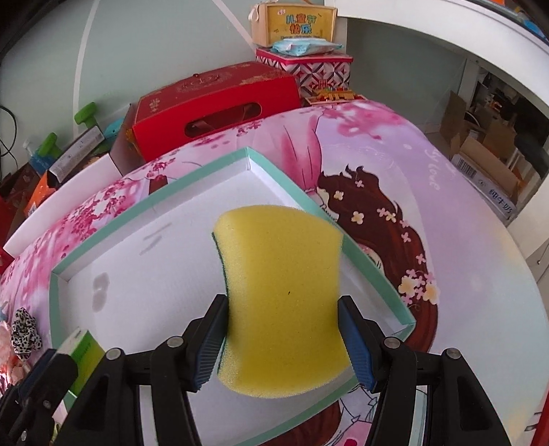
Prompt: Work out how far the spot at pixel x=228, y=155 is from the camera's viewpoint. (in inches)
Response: around 9.3 in

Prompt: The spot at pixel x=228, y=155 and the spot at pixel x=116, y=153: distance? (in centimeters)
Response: around 25.3 cm

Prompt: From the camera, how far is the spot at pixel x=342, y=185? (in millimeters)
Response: around 226 mm

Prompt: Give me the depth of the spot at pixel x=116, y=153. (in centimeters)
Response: around 31.4 cm

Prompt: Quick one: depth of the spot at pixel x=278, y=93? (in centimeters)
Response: around 40.2 cm

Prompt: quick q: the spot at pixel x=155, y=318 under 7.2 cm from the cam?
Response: no

